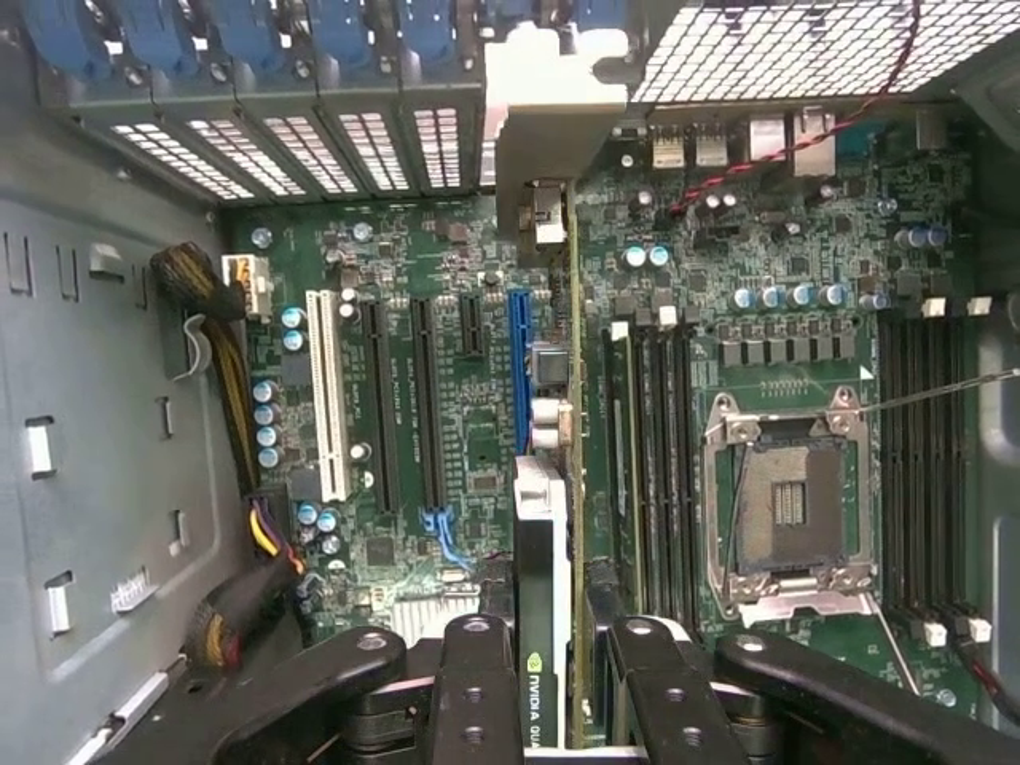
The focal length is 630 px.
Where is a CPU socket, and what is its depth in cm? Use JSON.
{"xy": [788, 501], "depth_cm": 27.8}
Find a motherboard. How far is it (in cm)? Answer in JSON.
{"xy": [415, 270], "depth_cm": 26.4}
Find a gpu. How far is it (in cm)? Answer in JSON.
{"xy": [544, 525], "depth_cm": 13.6}
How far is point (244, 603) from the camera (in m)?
0.20
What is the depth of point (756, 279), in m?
0.27
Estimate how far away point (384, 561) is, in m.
0.27
